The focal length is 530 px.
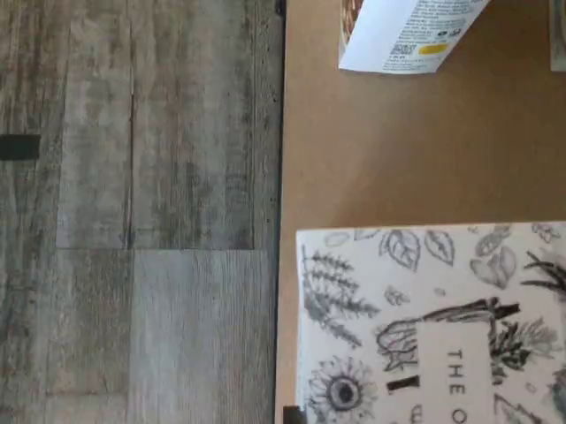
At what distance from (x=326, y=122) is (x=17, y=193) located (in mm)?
222

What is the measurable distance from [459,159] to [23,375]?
0.310 m

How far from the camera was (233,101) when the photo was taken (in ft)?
1.273

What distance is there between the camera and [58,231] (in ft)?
1.209

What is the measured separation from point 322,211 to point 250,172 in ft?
0.311

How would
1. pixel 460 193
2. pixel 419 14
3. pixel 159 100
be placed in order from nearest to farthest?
1. pixel 419 14
2. pixel 460 193
3. pixel 159 100

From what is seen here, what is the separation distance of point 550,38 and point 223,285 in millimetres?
259

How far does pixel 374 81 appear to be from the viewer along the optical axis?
0.315 meters

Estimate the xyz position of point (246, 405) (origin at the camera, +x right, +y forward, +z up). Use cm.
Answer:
(-3.0, 35.9, -12.4)

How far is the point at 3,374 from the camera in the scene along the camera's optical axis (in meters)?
0.354

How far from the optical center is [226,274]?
37.1 cm

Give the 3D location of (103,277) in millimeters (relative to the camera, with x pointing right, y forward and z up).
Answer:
(-128, 366, -38)

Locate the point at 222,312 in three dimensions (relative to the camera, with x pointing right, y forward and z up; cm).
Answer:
(-4.7, 36.7, -6.2)

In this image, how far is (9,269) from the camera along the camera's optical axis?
1.193ft

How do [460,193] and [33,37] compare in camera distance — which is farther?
[33,37]

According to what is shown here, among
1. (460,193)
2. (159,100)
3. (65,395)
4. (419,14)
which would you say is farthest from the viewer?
(159,100)

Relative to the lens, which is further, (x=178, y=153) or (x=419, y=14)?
(x=178, y=153)

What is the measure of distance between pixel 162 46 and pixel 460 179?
0.763 ft

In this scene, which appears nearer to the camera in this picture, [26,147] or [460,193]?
[460,193]

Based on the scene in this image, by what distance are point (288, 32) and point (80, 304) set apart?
0.736ft

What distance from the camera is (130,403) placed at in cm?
35.5

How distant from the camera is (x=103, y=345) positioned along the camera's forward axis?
1.180 feet

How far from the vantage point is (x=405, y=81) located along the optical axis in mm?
315
